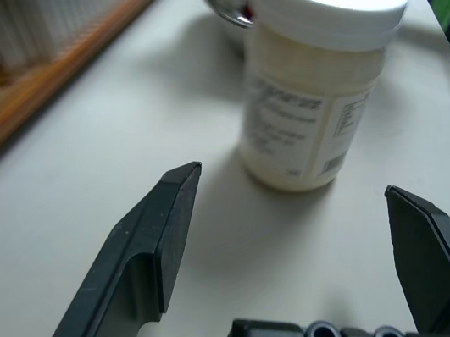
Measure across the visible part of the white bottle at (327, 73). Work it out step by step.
Physical span ≈ 5.4 cm
Opposite edges: (246, 64), (377, 79)
Span in the image = √((377 − 246)² + (79 − 64)²) = 132 px
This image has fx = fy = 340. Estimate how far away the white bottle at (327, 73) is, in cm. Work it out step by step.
Depth = focal length × physical span ÷ span in the image = 340 × 5.4 ÷ 132 = 13.9 cm
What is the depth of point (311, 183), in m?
0.16
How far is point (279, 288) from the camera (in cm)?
13.9
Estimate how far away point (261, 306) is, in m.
0.13
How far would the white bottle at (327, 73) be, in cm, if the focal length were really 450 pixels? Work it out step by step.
Depth = focal length × physical span ÷ span in the image = 450 × 5.4 ÷ 132 = 18.4 cm
